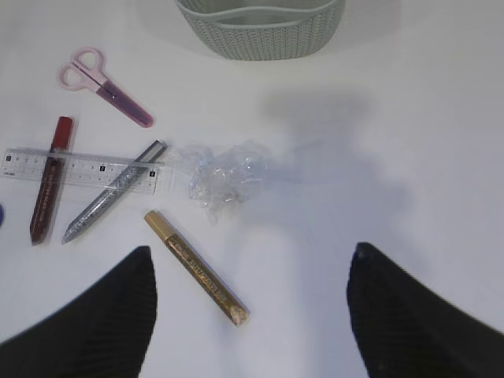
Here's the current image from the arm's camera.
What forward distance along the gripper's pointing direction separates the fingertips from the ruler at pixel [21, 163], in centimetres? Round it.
26 cm
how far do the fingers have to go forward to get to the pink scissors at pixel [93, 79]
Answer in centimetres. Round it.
32 cm
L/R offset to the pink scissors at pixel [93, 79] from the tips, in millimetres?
Left: 159 mm
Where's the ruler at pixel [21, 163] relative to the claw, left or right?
Left
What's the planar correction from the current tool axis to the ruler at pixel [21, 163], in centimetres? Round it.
Left: 22 cm / down: 8 cm
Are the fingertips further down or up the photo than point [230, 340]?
Up
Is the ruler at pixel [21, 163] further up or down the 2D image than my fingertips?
Up
